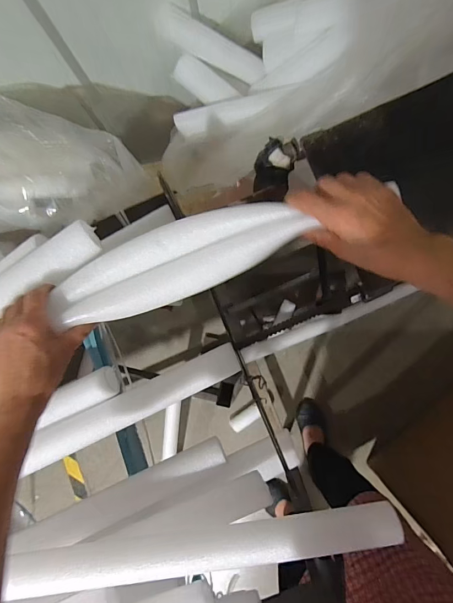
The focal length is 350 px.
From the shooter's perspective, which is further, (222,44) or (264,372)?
(264,372)

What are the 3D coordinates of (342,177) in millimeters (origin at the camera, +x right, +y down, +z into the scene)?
(121, -129, 358)

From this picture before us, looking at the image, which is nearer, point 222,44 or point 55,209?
point 55,209

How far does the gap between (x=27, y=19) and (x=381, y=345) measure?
1211mm

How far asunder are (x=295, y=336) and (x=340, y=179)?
754 millimetres

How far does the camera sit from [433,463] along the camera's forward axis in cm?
83.6

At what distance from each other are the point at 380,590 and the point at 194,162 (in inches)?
30.48

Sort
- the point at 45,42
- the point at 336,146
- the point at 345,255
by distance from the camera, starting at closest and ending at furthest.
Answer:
the point at 345,255
the point at 336,146
the point at 45,42

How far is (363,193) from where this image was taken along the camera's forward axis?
0.329m

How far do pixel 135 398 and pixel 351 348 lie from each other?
2.943 feet

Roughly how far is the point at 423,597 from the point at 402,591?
0.117ft

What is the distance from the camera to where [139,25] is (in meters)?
0.585

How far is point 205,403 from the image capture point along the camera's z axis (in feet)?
3.906

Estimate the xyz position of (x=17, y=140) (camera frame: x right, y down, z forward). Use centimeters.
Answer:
(-31.9, -24.6, 52.2)

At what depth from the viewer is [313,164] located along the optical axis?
43.1 cm

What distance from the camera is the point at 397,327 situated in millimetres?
1171

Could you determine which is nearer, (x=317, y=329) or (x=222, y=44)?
(x=222, y=44)

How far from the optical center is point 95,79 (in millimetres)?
640

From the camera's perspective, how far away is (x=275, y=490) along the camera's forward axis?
465mm

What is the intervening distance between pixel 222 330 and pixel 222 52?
2.894 feet

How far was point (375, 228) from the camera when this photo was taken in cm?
31.0

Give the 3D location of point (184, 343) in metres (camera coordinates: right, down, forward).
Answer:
(-0.147, 0.148, 1.225)

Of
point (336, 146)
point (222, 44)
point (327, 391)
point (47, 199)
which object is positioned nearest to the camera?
point (336, 146)
